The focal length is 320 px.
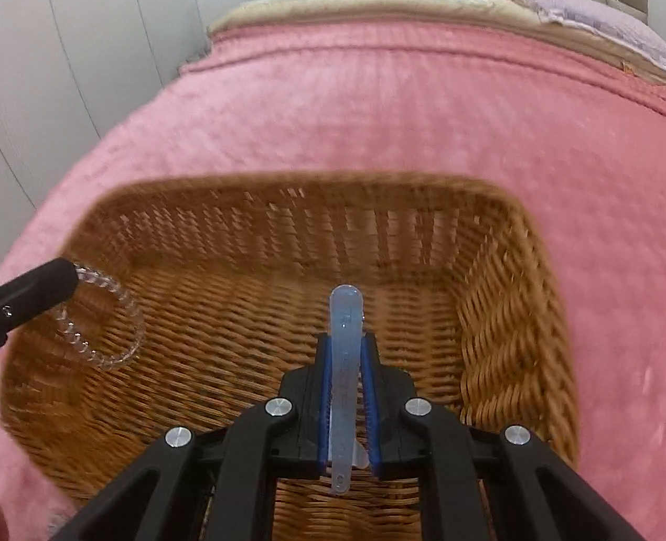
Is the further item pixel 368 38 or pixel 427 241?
pixel 368 38

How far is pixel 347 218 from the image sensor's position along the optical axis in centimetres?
17.3

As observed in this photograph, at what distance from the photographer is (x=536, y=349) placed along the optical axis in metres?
0.101

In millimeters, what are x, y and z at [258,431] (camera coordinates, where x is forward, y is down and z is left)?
(69, 38, 18)

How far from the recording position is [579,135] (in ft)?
1.007

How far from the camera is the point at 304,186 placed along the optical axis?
6.65 inches

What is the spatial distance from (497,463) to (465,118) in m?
0.373

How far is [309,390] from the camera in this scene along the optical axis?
0.288 ft

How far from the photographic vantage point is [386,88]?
40.7cm

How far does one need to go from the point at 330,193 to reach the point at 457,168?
0.158 m

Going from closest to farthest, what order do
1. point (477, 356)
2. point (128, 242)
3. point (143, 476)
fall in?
point (143, 476) → point (477, 356) → point (128, 242)

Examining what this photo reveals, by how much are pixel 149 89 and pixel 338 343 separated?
1.647m

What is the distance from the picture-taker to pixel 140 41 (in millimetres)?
1012

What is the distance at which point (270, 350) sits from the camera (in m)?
0.169

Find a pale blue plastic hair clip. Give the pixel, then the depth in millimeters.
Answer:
(345, 345), 110 millimeters

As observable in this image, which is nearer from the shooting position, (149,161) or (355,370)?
(355,370)

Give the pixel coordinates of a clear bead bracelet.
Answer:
(104, 319)

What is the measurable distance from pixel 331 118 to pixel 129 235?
0.847 feet

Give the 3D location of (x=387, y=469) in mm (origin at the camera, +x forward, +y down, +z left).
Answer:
(65, 47, -12)
